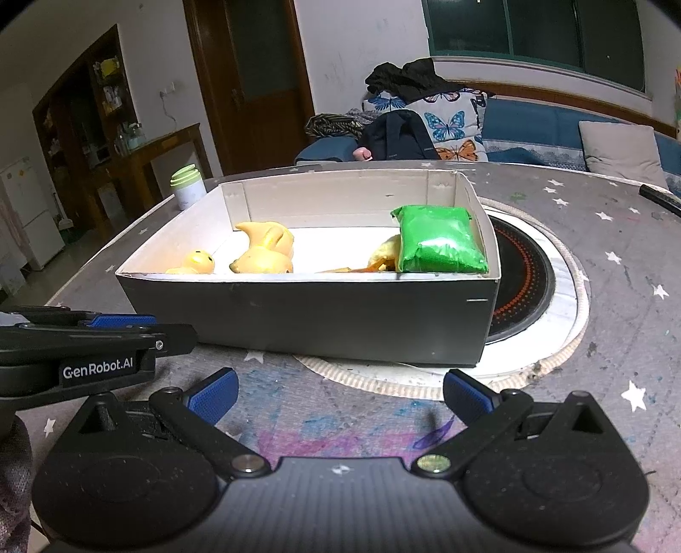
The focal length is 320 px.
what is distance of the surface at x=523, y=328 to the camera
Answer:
0.212 m
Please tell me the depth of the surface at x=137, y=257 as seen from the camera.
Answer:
0.240 m
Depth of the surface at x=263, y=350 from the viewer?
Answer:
0.230 m
